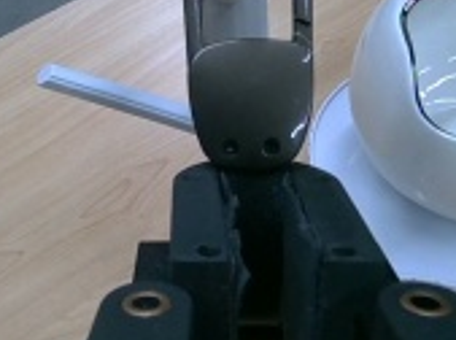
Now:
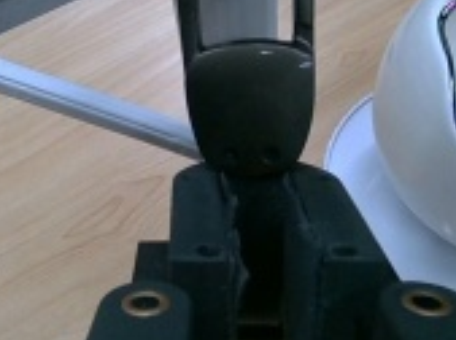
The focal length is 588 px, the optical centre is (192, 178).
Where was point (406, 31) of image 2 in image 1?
[376, 23]
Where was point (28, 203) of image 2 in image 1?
[47, 188]
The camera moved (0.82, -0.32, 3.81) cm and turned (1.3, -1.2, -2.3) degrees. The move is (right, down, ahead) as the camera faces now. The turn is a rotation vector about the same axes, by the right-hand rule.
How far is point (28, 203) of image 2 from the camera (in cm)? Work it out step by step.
Same point in image 1: (47, 188)
Lens distortion: small
With the camera's turn undone = (47, 188) rotated by (-1.3, 1.2, 2.3) degrees = (59, 196)
Parallax in x = 59 − 28 = 31 px
Pixels from centre = 59 − 192 = -133 px
Depth = (focal length × move right − pixels from centre × move ahead) / parallax = (588 × 0.82 − (-133) × 3.81) / 31 = (482.16 − (-506.73)) / 31 = 988.89 / 31 = 31.9 cm
